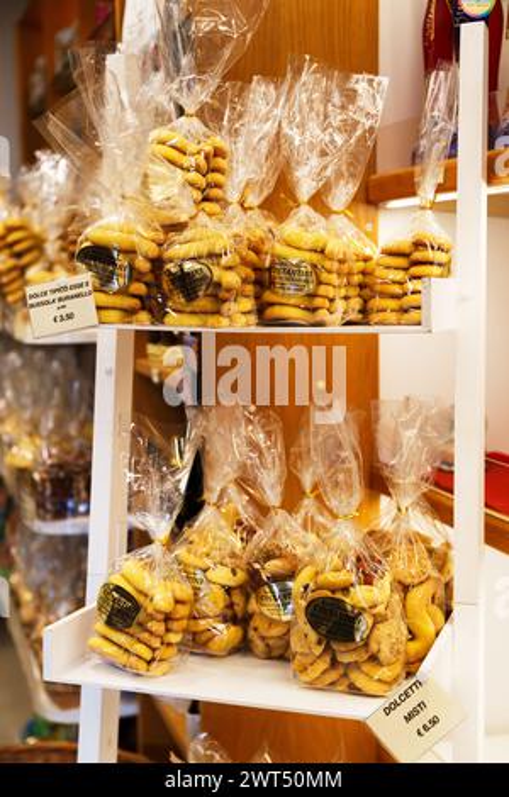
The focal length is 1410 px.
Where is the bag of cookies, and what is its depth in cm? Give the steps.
Location: (345, 589)
Opposite edges: (338, 423), (352, 691)
Size in pixels = sqrt((352 - 338)^2 + (691 - 423)^2) = 268 px
Actual size ≈ 27.9 cm
Distance = focal length * actual size / size in pixels = 1410 * 27.9 / 268 = 146.8 cm
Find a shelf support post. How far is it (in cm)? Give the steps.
Location: (469, 389)
Opposite edges: (469, 760), (474, 22)
Size in pixels = sqrt((474 - 469)^2 + (760 - 22)^2) = 738 px
Actual size ≈ 75.7 cm
Distance = focal length * actual size / size in pixels = 1410 * 75.7 / 738 = 144.6 cm
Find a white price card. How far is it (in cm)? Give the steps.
Location: (416, 719)
Opposite edges: (380, 741), (450, 697)
Size in pixels = sqrt((450 - 380)^2 + (741 - 697)^2) = 83 px
Actual size ≈ 8.3 cm
Distance = focal length * actual size / size in pixels = 1410 * 8.3 / 83 = 141.0 cm
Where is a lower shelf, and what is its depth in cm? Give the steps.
Location: (204, 677)
Opposite edges: (44, 657), (425, 674)
Size in pixels = sqrt((425 - 44)^2 + (674 - 657)^2) = 381 px
Actual size ≈ 40.9 cm
Distance = focal length * actual size / size in pixels = 1410 * 40.9 / 381 = 151.4 cm
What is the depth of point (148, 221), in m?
1.514
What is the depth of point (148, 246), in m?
1.491
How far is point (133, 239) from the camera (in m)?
1.489
